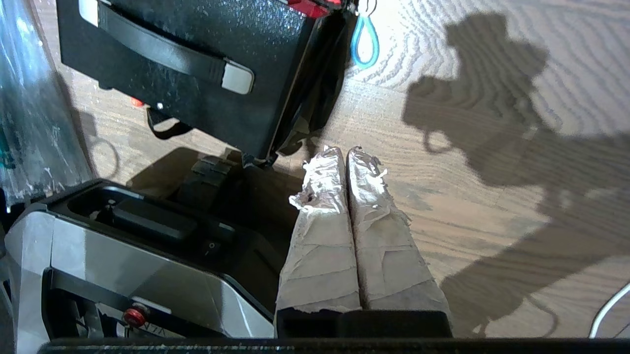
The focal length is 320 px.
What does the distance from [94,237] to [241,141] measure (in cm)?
19.3

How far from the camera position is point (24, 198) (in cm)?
63.9

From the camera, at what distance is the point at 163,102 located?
0.40 metres

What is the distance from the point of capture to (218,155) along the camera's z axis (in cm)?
59.9

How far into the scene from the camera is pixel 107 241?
34.6 cm

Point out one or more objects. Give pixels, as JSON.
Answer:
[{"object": "light blue zipper clip", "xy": [365, 44]}]

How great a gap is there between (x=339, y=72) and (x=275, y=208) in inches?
11.55

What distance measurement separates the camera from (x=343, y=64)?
459mm

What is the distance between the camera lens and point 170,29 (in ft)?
1.12

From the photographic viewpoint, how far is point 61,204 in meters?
0.37

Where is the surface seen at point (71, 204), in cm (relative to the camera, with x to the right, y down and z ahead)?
(-28.8, 3.2, 37.1)

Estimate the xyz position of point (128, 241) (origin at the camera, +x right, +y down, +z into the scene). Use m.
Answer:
(-0.204, 0.071, 0.344)

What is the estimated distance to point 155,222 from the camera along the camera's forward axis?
0.36 metres
